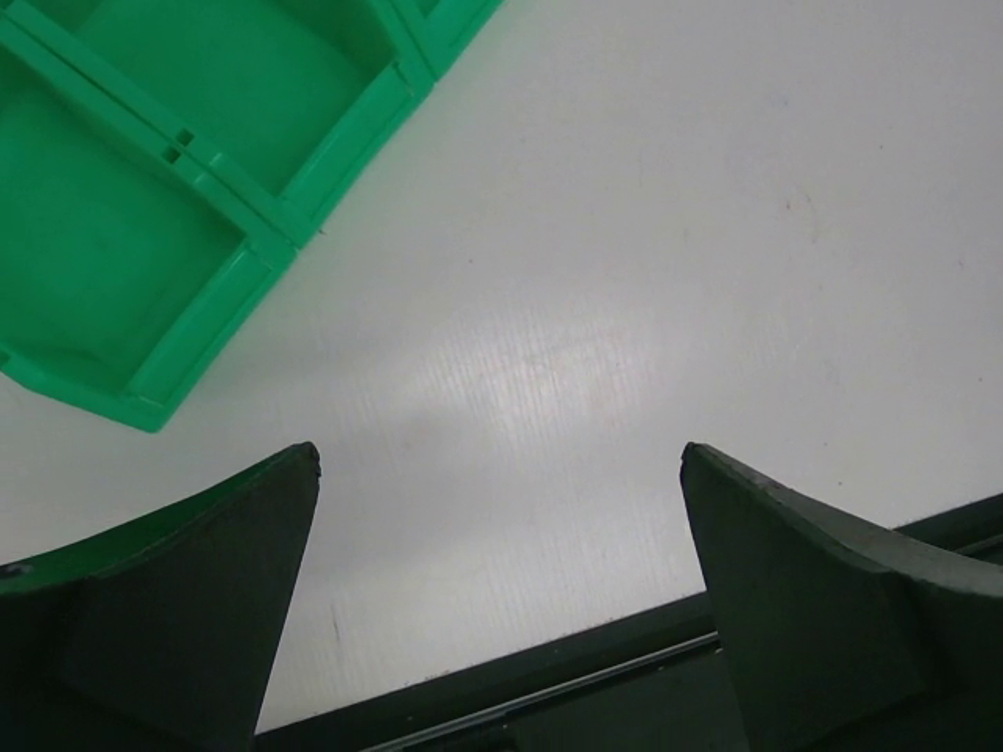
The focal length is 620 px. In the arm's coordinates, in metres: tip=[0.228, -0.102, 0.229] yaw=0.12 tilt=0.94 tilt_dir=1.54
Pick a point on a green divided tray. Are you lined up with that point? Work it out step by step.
Green divided tray: pixel (185, 137)
Where the gripper would land, going straight down: (432, 429)
Offset right in the image ≈ -0.116 m
Offset up in the image ≈ 0.134 m
Image right, in the arm's axes = (cos(yaw), sin(yaw)) = (cos(0.12), sin(0.12)) = (0.993, 0.120)
Image up, in the arm's axes = (-sin(yaw), cos(yaw)) = (-0.120, 0.993)
Move = offset right · image right + offset up · image up = -0.116 · (0.993, 0.120) + 0.134 · (-0.120, 0.993) = (-0.131, 0.119) m
Goal = tip + move = (0.228, -0.102) + (-0.131, 0.119) = (0.097, 0.017) m
Distance to move = √((-0.131)² + 0.119²) = 0.177 m
Lined up (within 0.02 m)? 0.177 ≥ 0.02, so no
